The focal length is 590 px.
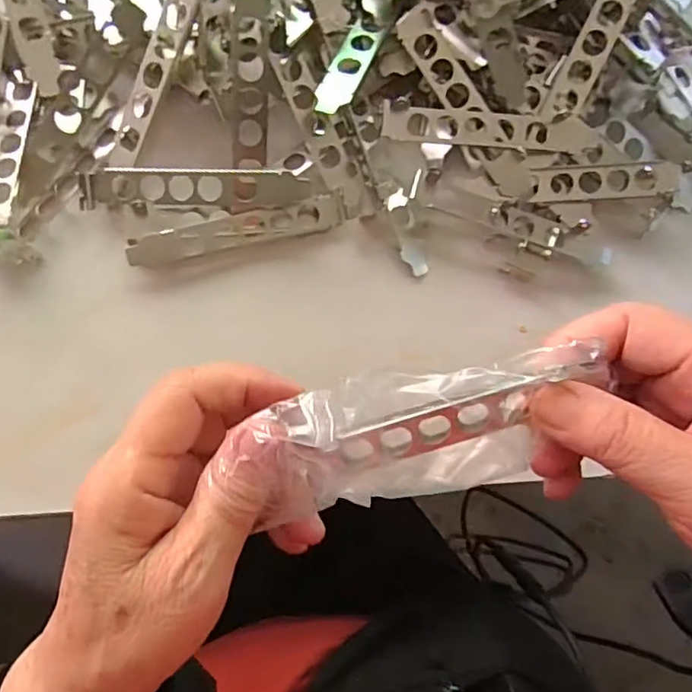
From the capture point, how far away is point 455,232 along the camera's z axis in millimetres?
347

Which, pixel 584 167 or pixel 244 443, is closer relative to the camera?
pixel 244 443

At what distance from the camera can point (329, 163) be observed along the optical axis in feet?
1.105

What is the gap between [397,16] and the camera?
33.1 centimetres

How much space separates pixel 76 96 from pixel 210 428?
0.706 ft

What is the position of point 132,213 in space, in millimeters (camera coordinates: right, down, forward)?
(-117, -73, 320)

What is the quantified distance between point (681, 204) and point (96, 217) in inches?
13.50

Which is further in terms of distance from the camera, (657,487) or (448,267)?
(448,267)

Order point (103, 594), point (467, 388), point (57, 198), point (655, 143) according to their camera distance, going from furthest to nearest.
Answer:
point (655, 143)
point (57, 198)
point (467, 388)
point (103, 594)

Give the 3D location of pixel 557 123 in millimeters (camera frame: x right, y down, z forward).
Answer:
(115, -121, 337)

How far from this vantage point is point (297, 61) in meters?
0.328

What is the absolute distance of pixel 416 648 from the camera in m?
0.332

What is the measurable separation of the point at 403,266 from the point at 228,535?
190 millimetres

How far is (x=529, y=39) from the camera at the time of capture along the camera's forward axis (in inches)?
14.11

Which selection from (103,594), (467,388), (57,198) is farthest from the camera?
(57,198)

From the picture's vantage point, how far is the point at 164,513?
0.683ft

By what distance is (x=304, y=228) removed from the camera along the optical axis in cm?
33.5

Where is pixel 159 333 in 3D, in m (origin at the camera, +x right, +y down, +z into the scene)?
(-0.102, -0.007, 0.318)

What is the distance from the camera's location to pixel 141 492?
0.663 feet

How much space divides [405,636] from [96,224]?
0.294 meters

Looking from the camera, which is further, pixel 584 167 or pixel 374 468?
pixel 584 167

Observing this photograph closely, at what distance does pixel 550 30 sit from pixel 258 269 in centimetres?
22.4

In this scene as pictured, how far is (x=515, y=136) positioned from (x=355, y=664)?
30.7 centimetres
